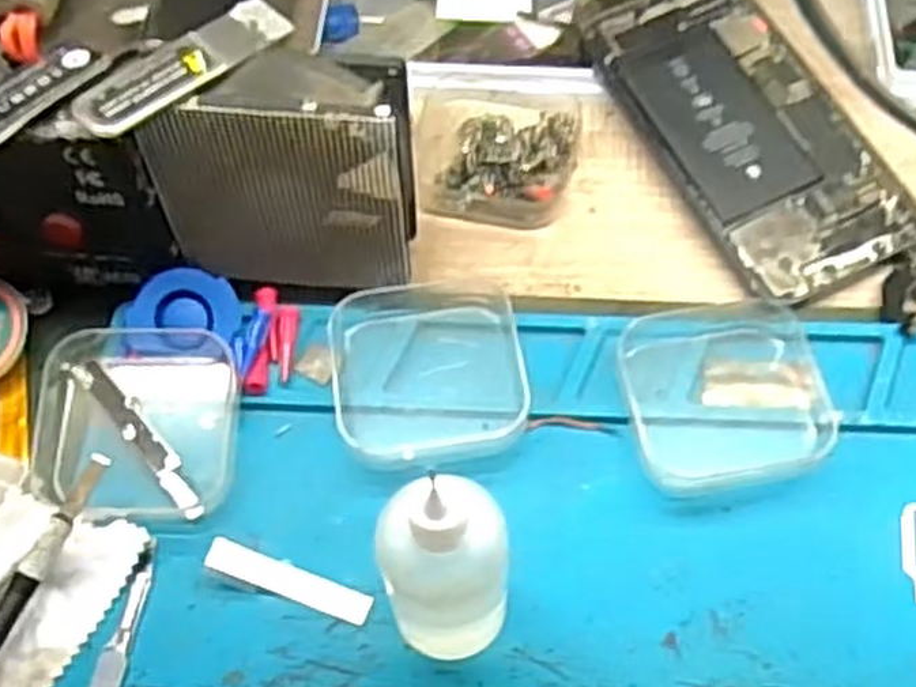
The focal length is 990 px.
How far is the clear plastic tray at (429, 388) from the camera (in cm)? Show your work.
Edges: (332, 380), (528, 380)
Actual size ≈ 6.7 cm
Size in pixels = 528 - 332 = 196 px
Distance from the camera = focal length · actual size / size in pixels = 990 · 6.7 / 196 = 33.8 cm
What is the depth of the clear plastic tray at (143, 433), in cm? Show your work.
Edges: (33, 425), (238, 425)
Actual size ≈ 6.7 cm
Size in pixels = 238 - 33 = 205 px
Distance from the camera = focal length · actual size / size in pixels = 990 · 6.7 / 205 = 32.4 cm
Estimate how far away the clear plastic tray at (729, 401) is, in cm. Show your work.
Edges: (627, 412), (839, 413)
Actual size ≈ 7.0 cm
Size in pixels = √((839 - 627)² + (413 - 412)²) = 212 px
Distance from the camera = focal length · actual size / size in pixels = 990 · 7.0 / 212 = 32.7 cm
